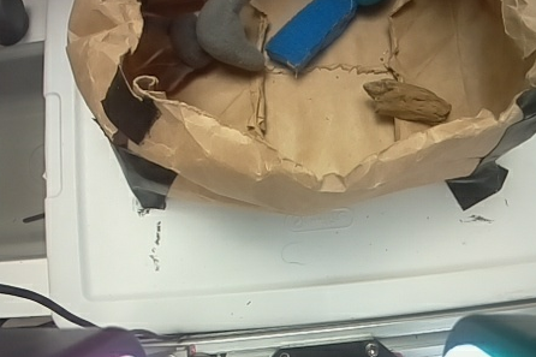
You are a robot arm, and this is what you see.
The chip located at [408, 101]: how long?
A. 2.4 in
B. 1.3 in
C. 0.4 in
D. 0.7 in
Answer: A.
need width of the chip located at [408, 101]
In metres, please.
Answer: 0.026 m.
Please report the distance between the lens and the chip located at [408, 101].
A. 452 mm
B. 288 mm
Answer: B.
